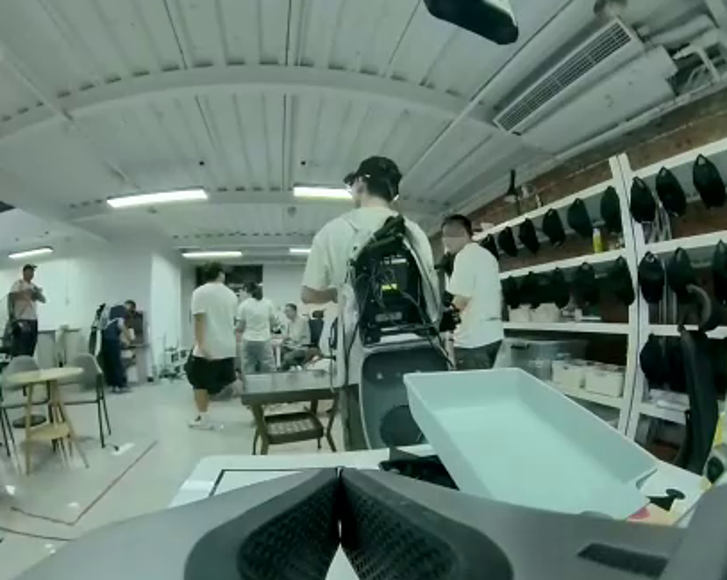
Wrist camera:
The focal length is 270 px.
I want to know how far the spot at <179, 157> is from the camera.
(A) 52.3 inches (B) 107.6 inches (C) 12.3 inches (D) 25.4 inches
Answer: (B) 107.6 inches
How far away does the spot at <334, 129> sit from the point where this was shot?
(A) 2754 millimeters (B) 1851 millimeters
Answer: (A) 2754 millimeters
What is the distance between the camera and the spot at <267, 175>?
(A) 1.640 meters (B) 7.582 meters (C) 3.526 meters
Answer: (C) 3.526 meters
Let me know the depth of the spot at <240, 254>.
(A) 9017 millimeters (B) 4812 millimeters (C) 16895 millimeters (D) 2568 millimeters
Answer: (B) 4812 millimeters
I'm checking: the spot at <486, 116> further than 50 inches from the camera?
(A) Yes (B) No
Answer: (A) Yes
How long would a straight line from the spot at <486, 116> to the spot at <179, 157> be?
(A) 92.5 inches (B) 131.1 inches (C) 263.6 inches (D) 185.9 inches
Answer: (B) 131.1 inches
